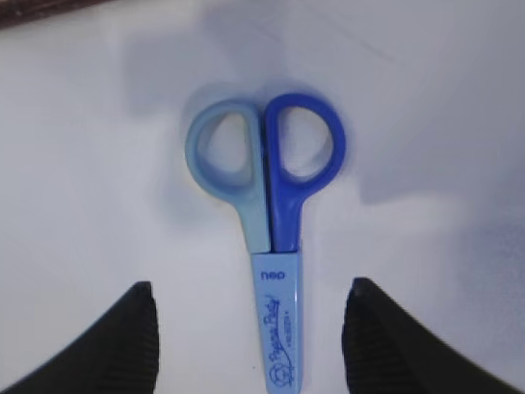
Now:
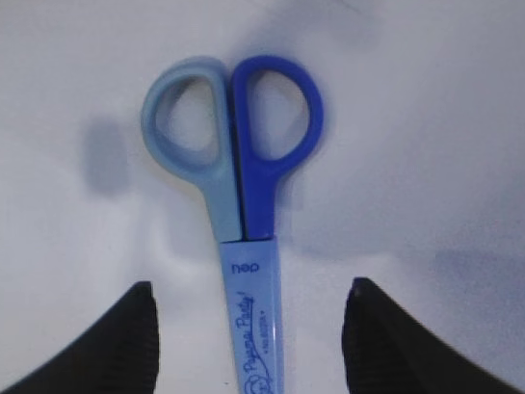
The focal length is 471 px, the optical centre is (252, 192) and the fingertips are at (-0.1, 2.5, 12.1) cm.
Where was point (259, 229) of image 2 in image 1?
[286, 243]
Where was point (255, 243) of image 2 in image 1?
[282, 254]
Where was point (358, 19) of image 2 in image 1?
[374, 53]
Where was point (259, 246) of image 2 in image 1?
[286, 257]
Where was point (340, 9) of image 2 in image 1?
[358, 44]
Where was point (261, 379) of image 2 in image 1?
[284, 367]
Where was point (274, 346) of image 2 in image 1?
[296, 340]
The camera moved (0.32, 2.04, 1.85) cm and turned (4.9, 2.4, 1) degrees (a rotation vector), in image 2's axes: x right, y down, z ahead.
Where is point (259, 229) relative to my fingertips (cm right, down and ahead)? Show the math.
In image 1: (286, 243)
Lens distortion: small
With the camera's turn undone = (286, 243) rotated by (-4.9, -2.4, -1) degrees = (268, 284)
Parallax in y = 284 - 229 = 55 px
Pixels from centre = 284 - 192 = 92 px
Depth = (focal length × move down - pixels from centre × move ahead) / parallax = (471 × 2.04 - 92 × 1.85) / 55 = (960.84 - 170.2) / 55 = 790.64 / 55 = 14.4 cm
Right of the camera = (x - centre x) × depth / focal length = (259 - 252) × 14.4 / 471 = 0.2 cm
Down from the camera = (y - centre y) × depth / focal length = (229 - 192) × 14.4 / 471 = 1.1 cm
From the fingertips = (right, down, depth) - fingertips = (0.2, 1.1, 14.4) - (-0.1, 2.5, 12.1) = (0.3, -1.4, 2.3) cm
Would the fingertips close on that exact spot? no
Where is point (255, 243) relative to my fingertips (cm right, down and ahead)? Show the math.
In image 1: (282, 254)
Lens distortion: small
With the camera's turn undone = (282, 254) rotated by (-4.9, -2.4, -1) degrees = (264, 295)
Parallax in y = 295 - 243 = 52 px
Pixels from centre = 295 - 192 = 103 px
Depth = (focal length × move down - pixels from centre × move ahead) / parallax = (471 × 2.04 - 103 × 1.85) / 52 = (960.84 - 190.55) / 52 = 770.29 / 52 = 14.8 cm
Right of the camera = (x - centre x) × depth / focal length = (255 - 252) × 14.8 / 471 = 0.1 cm
Down from the camera = (y - centre y) × depth / focal length = (243 - 192) × 14.8 / 471 = 1.6 cm
From the fingertips = (right, down, depth) - fingertips = (0.1, 1.6, 14.8) - (-0.1, 2.5, 12.1) = (0.2, -0.9, 2.7) cm
Would the fingertips close on that exact spot? no
